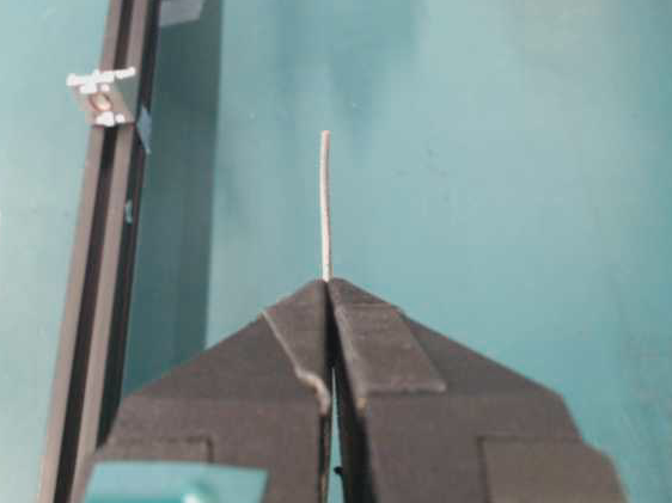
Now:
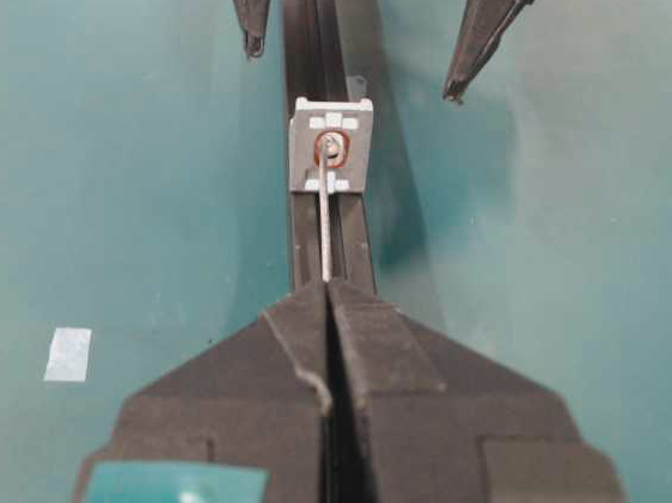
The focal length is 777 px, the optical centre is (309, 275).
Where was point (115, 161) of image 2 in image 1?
[19, 89]
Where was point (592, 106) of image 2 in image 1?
[375, 3]
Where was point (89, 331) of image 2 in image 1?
out of view
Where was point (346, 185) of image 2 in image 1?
[122, 119]
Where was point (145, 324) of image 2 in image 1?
[29, 207]
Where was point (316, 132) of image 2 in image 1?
[86, 94]
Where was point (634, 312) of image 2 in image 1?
[344, 178]
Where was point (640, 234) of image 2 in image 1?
[371, 117]
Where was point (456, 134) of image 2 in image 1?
[260, 41]
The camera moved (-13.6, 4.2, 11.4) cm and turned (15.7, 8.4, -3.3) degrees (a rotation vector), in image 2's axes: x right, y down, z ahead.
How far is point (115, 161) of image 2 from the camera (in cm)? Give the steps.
Same point in image 1: (19, 89)
Lens distortion: small
Corrected for the turn = (19, 89) rotated by (-15.7, -8.4, 3.3) degrees = (-102, 280)
Shift in x = -102 − 115 = -217 px
Pixels from centre = -102 − 309 = -411 px
Depth = (focal length × move right − pixels from centre × move ahead) ÷ shift = (777 × (-13.6) − (-411) × 11.4) ÷ (-217) = (-10567.2 − (-4685.4)) ÷ (-217) = -5881.8 ÷ (-217) = 27.1 cm
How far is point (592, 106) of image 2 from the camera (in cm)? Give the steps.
Same point in image 1: (375, 3)
Lens distortion: small
Corrected for the turn = (375, 3) rotated by (-15.7, -8.4, 3.3) degrees = (268, 228)
Shift in x = 268 − 592 = -324 px
Pixels from centre = 268 − 309 = -41 px
Depth = (focal length × move right − pixels from centre × move ahead) ÷ shift = (777 × (-13.6) − (-41) × 11.4) ÷ (-324) = (-10567.2 − (-467.4)) ÷ (-324) = -10099.8 ÷ (-324) = 31.2 cm
